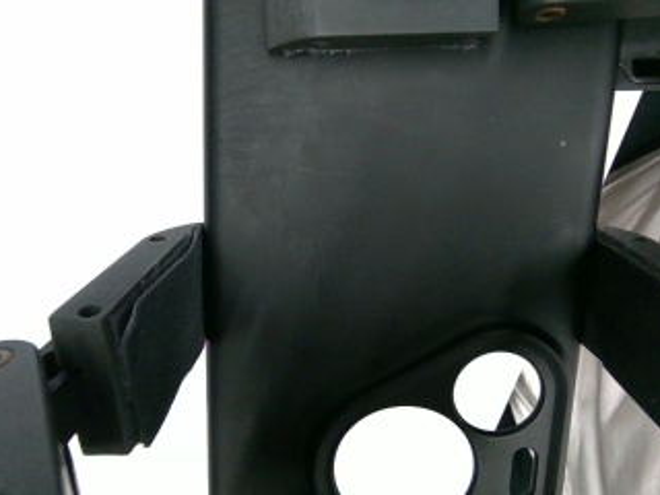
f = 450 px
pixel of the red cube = not found
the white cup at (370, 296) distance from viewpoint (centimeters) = not in frame
lens-to-black phone case at (401, 225) distance (centimeters) = 8
